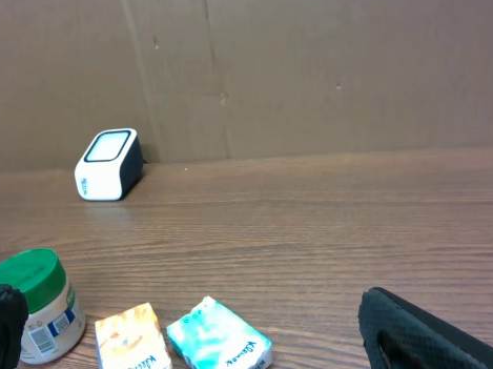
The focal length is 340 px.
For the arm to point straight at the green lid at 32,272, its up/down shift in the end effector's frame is 12.7 centimeters down.
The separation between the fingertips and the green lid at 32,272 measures 25.3 centimeters.
